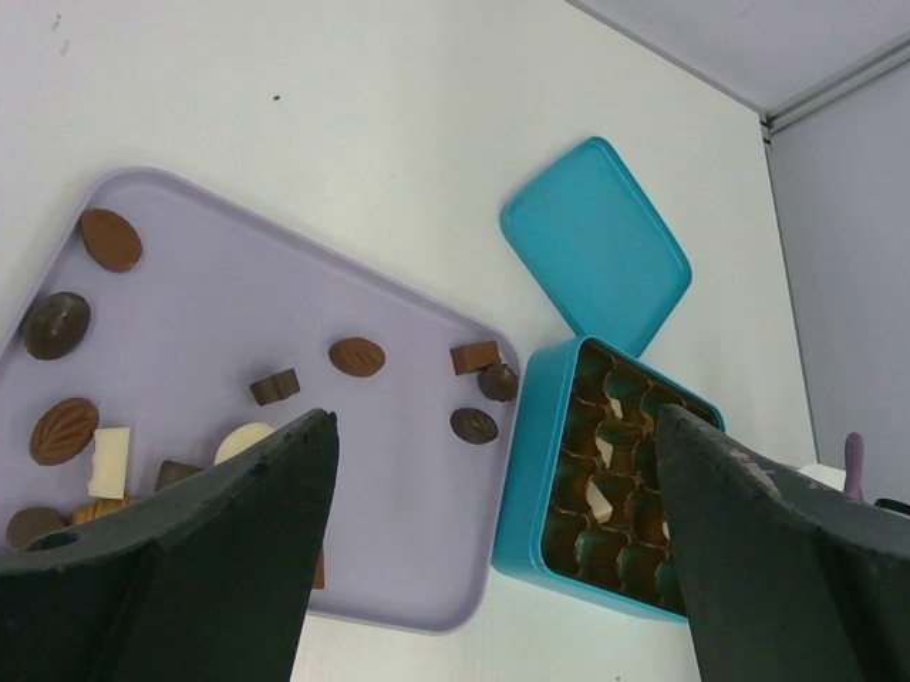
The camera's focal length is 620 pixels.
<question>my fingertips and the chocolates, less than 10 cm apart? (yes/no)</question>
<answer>no</answer>
